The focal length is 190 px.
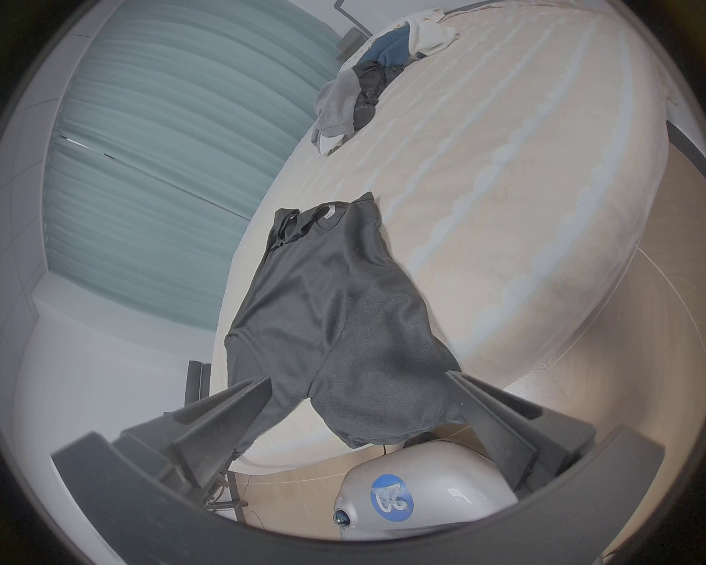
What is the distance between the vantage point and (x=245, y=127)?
41.22 inches

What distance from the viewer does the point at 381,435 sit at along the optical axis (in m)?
0.131

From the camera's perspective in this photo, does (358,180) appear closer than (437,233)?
No

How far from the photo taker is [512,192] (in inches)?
4.20

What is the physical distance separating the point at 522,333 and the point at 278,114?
1745 millimetres

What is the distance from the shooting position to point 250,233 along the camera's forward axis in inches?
39.99

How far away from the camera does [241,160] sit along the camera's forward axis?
3.911 ft

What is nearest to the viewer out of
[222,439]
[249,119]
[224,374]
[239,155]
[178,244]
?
[222,439]

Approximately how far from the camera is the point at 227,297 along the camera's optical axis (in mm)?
938

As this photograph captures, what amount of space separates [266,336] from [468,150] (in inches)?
15.72

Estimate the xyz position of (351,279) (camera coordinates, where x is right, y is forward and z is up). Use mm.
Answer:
(-1, 179, 3)

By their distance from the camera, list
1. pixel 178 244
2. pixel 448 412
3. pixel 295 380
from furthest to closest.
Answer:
1. pixel 178 244
2. pixel 295 380
3. pixel 448 412

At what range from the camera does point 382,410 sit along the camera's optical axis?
0.431 feet

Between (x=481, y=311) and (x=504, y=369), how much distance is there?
1.81 inches

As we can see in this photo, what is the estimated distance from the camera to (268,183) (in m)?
1.388

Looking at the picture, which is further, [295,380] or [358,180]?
[358,180]

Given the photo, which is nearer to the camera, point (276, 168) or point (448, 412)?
point (448, 412)

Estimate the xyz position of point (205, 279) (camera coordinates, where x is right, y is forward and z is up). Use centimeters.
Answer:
(-152.8, 168.9, 4.3)

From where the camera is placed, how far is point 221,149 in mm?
1075

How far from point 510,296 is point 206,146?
71.79 inches

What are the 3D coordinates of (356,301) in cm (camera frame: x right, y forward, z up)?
(0.4, 17.1, -1.7)

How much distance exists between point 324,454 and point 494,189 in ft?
1.116

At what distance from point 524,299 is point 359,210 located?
0.184 m
